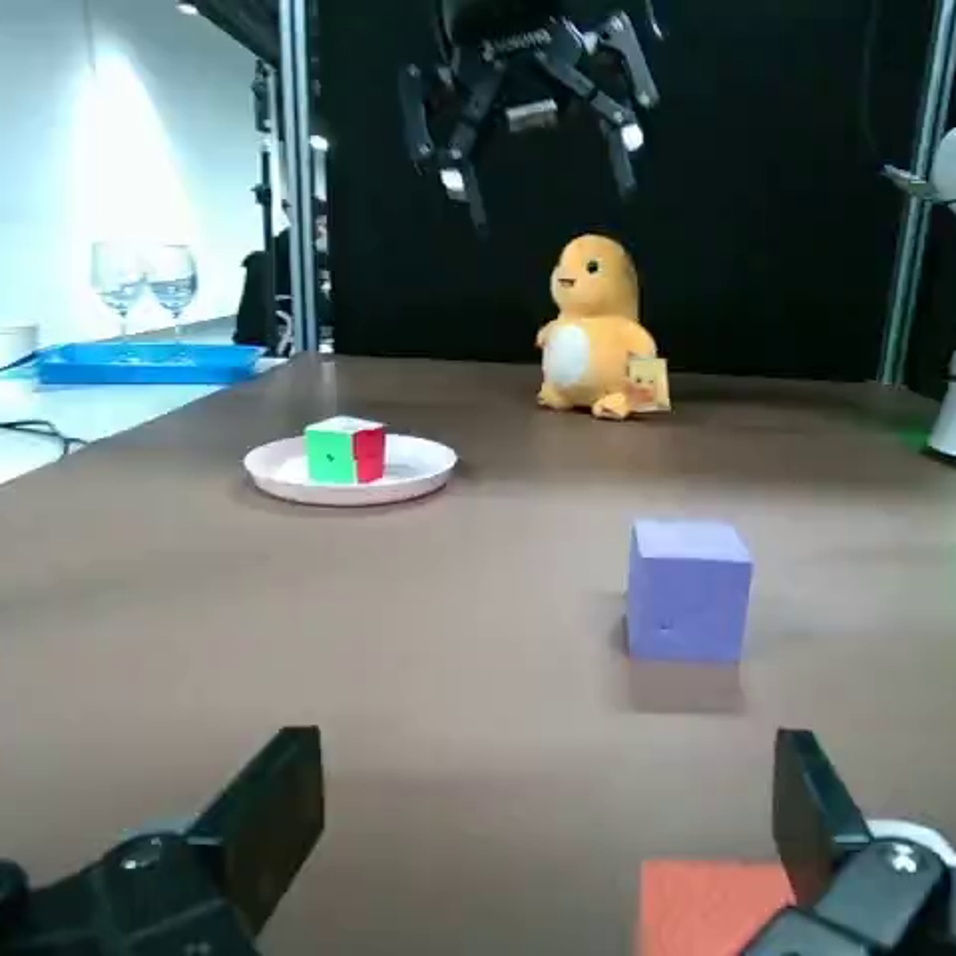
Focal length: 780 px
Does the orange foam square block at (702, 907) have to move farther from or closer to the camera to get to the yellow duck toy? farther
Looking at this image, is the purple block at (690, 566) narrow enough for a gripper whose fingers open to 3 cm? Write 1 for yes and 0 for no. 0
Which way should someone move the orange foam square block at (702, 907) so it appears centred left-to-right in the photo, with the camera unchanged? left
